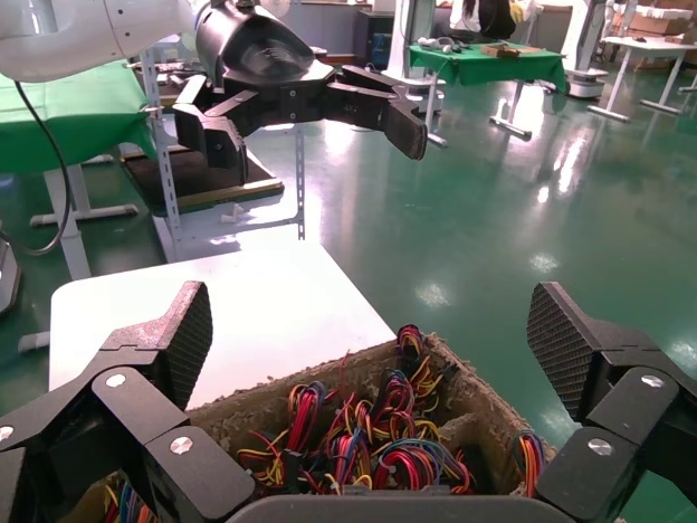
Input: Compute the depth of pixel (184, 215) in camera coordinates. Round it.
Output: approximately 1.7m
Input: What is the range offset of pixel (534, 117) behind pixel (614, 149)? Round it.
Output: approximately 0.6m
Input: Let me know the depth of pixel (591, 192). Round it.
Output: approximately 2.8m
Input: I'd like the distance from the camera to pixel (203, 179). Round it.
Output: approximately 1.9m
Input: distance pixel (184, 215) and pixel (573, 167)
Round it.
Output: approximately 2.5m
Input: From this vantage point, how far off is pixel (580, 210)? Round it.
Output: approximately 2.6m
